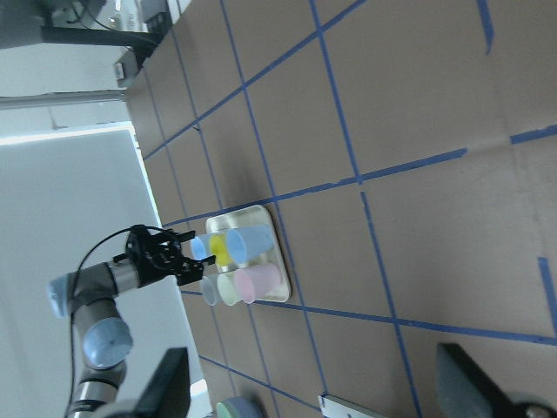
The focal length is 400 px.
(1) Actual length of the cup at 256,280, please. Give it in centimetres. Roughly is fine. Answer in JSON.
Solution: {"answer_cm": 10}
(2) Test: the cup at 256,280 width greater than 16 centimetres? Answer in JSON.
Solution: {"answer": false}
